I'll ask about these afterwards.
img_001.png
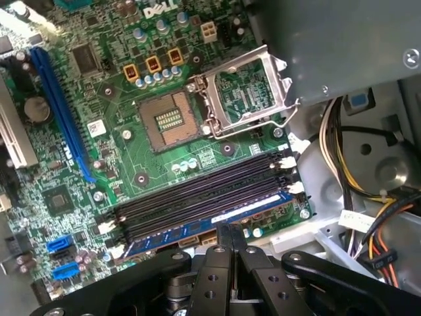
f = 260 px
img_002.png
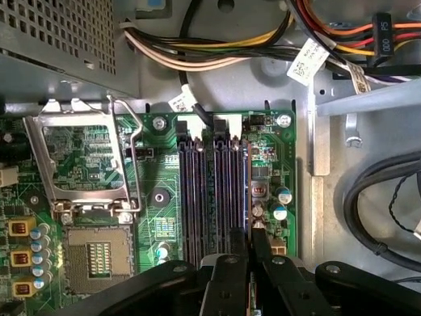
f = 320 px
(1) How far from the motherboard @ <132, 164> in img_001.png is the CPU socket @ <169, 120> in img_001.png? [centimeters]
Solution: 4.8 cm.
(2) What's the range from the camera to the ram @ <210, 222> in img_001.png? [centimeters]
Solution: 19.5 cm.
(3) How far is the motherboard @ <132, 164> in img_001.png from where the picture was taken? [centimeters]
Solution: 21.2 cm.
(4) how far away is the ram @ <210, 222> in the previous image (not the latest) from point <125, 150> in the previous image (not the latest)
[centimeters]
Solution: 9.0 cm.
